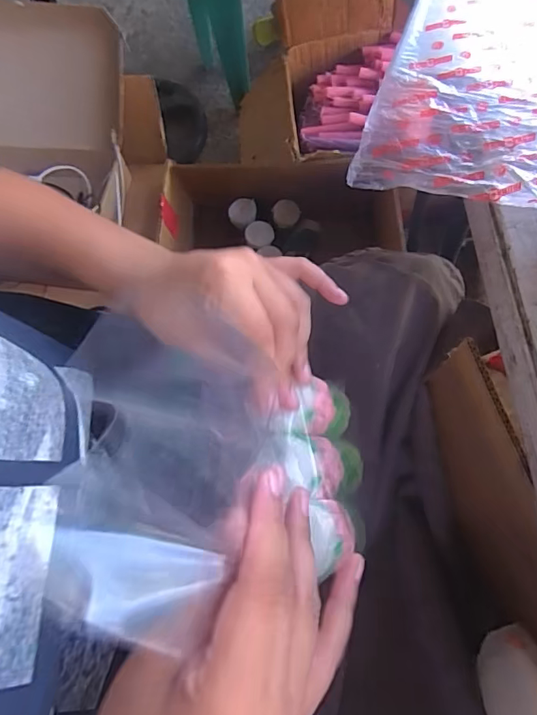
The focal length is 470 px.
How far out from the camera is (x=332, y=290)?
303 mm

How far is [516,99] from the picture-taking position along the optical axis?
0.277 m

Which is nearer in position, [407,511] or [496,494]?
[496,494]

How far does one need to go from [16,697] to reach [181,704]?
77 mm

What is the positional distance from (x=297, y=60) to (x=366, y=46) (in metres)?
0.158

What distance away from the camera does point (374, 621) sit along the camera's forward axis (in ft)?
1.403

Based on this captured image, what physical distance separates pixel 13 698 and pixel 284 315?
0.189m

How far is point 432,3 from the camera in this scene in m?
0.318

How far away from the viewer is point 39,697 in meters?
0.241

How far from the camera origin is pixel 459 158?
27.8 centimetres

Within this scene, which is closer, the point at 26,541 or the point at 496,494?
the point at 26,541

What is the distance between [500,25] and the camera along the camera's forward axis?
0.296m

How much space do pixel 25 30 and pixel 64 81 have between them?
99 millimetres

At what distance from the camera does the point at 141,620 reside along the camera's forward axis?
0.200 meters

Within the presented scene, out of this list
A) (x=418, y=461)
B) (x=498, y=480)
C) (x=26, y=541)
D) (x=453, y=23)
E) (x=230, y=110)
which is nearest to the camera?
(x=26, y=541)

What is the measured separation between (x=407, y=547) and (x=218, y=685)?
294 mm

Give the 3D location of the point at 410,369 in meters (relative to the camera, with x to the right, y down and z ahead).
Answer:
(0.137, 0.004, 0.443)

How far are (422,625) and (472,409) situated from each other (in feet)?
0.553

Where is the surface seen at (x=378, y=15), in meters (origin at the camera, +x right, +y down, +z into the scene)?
(0.231, -0.717, 0.829)

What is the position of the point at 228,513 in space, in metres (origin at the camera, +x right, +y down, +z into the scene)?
(-0.013, 0.060, 0.227)

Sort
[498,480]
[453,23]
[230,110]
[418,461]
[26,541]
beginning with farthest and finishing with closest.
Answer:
[230,110]
[418,461]
[498,480]
[453,23]
[26,541]

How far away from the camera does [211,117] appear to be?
1175 millimetres
